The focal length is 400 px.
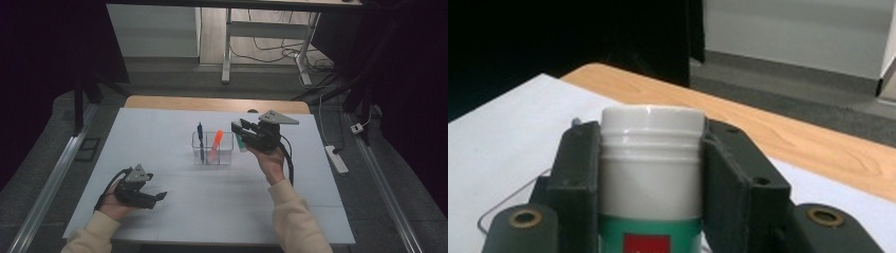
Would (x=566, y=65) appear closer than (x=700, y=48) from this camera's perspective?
Yes

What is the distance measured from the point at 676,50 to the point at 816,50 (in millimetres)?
587

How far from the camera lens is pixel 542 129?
1.544 feet

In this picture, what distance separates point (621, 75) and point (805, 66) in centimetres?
128.5

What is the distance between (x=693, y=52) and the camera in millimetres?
1975

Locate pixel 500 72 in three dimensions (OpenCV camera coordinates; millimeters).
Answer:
(-469, -149, 1038)

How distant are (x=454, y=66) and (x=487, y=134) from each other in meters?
0.561

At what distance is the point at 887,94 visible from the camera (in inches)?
63.83

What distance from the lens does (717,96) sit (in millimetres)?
1760

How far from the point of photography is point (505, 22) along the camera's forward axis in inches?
40.14

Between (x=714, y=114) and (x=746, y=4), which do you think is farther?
(x=746, y=4)

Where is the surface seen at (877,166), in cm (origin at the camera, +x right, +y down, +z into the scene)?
(19.0, 3.7, 40.5)

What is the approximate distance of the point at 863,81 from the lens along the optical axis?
1.625 metres

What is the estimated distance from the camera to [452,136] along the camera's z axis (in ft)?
1.544

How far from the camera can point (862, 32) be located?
1.539 m

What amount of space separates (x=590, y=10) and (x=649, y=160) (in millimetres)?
1317

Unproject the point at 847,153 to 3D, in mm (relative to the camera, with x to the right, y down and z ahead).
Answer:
(172, 27, 425)

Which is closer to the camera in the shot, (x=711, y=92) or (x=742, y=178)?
(x=742, y=178)

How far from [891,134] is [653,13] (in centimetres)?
90.5

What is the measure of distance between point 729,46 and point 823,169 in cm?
154.3

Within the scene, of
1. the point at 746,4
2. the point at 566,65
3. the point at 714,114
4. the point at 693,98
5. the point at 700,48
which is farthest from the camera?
the point at 700,48

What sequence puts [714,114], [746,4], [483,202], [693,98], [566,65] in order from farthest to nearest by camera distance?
[746,4], [566,65], [693,98], [714,114], [483,202]

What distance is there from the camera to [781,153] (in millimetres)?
432
